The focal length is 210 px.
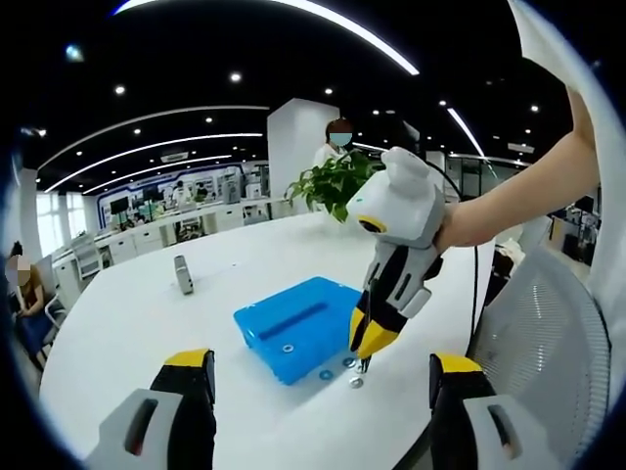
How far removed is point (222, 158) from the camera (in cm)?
441.1

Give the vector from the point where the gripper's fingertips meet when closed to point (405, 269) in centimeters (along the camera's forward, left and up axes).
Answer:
(6.4, -7.2, 4.4)

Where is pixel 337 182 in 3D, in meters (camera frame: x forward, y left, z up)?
(0.691, -0.049, 0.249)

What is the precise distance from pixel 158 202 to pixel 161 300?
498.7 centimetres

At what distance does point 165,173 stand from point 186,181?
61.9 cm

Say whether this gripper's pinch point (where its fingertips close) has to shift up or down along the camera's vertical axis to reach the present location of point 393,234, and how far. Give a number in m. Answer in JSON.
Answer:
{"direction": "up", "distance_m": 0.075}

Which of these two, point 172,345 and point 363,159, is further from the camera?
point 363,159

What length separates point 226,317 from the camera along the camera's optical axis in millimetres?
332

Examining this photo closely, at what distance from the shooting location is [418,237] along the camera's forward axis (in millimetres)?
154

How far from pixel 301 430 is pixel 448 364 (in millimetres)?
161

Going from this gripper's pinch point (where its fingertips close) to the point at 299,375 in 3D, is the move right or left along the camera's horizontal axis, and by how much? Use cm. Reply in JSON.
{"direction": "left", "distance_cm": 3.2}

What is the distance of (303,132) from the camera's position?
2660 mm

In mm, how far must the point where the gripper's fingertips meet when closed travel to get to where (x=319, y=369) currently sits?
142

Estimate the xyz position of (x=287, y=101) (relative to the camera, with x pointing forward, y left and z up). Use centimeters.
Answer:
(268.2, 60.8, 251.6)

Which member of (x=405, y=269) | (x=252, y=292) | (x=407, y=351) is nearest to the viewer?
(x=405, y=269)

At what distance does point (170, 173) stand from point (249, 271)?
5.17 meters

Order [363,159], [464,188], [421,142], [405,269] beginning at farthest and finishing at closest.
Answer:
[464,188], [421,142], [363,159], [405,269]

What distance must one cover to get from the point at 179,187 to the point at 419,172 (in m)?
5.41

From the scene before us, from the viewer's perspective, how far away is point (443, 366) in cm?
7.8

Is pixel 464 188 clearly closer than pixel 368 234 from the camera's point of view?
No

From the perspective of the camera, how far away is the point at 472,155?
3535mm

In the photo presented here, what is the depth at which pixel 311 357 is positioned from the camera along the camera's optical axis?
0.709 ft

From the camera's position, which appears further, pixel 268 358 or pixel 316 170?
pixel 316 170

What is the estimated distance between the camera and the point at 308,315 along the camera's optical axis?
0.33 m

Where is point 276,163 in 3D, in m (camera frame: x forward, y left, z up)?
(3.136, 0.792, 1.513)

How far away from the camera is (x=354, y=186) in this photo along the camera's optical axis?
707 mm

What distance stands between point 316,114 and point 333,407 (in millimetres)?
3423
